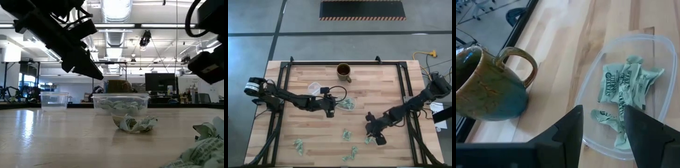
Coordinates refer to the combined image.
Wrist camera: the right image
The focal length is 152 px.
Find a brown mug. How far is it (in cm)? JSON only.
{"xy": [482, 84], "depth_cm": 19.5}
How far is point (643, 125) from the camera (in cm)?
7.5
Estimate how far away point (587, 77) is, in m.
0.258
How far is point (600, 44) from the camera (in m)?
0.283
